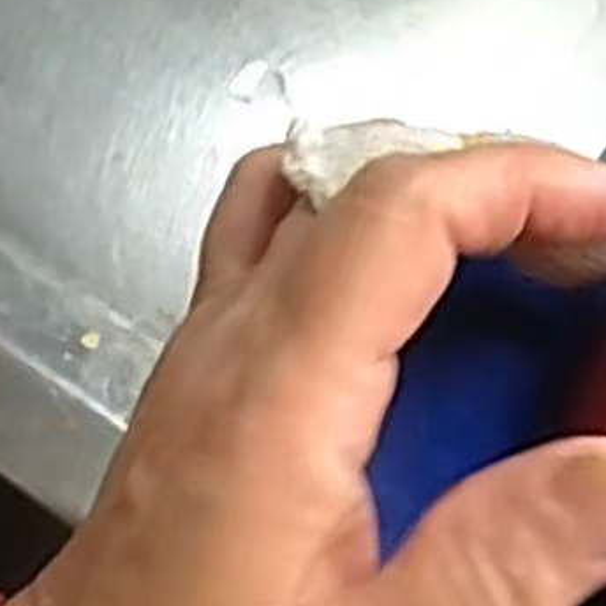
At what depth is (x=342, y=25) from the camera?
34.1 centimetres

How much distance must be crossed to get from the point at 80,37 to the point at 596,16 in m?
0.132

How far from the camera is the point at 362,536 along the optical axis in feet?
0.695

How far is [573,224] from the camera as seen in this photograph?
216 millimetres

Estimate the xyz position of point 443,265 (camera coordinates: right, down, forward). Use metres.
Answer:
(0.021, -0.006, 0.209)

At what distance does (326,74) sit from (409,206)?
0.461ft

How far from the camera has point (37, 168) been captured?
0.325 metres

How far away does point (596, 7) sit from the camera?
0.346 meters

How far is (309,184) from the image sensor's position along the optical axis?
0.735 ft

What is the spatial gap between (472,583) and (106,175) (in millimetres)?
165

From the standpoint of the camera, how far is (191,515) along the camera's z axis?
7.97 inches

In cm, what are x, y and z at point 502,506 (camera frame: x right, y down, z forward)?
(2.8, 2.9, 19.8)

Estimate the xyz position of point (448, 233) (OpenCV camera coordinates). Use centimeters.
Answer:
(2.2, -1.1, 20.8)

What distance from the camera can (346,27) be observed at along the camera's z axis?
0.341 meters

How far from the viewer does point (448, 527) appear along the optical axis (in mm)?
200
